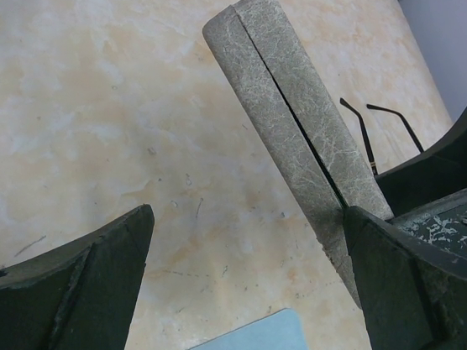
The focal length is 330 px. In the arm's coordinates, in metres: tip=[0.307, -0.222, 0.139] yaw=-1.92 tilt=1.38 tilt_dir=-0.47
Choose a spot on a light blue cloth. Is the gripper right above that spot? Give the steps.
Light blue cloth: pixel (269, 346)
Where the gripper would land: (161, 263)
Offset right in the image ≈ 0.100 m
Offset up in the image ≈ -0.055 m
Image right, in the arm's axes = (cos(yaw), sin(yaw)) = (cos(-1.92), sin(-1.92)) = (-0.342, -0.940)
Image up, in the arm's axes = (-sin(yaw), cos(yaw)) = (0.940, -0.342)
Move = offset right × image right + offset up × image up = 0.100 × (-0.342, -0.940) + (-0.055) × (0.940, -0.342) = (-0.086, -0.075) m
New position = tip + move = (0.307, -0.222) + (-0.086, -0.075) = (0.221, -0.297) m
Distance to move = √((-0.086)² + (-0.075)²) = 0.114 m
Lined up (within 0.02 m)? 0.114 ≥ 0.02, so no
